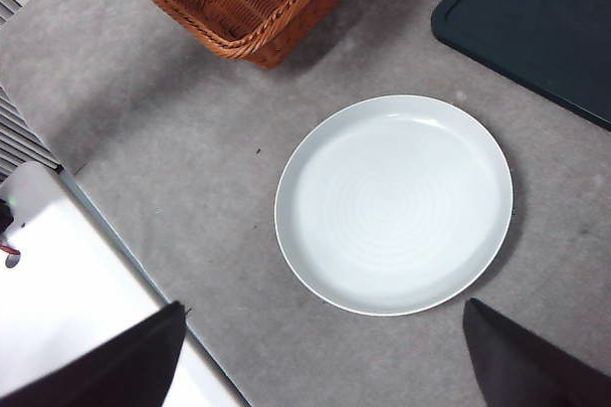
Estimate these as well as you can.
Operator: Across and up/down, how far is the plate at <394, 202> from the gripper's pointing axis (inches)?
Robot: It's 2.2 inches right and 2.3 inches down in the gripper's frame.
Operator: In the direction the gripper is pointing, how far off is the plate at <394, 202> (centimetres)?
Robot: About 23.8 centimetres, forward only.
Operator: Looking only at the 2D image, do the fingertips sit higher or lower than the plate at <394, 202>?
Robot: The fingertips are lower in the 2D image.
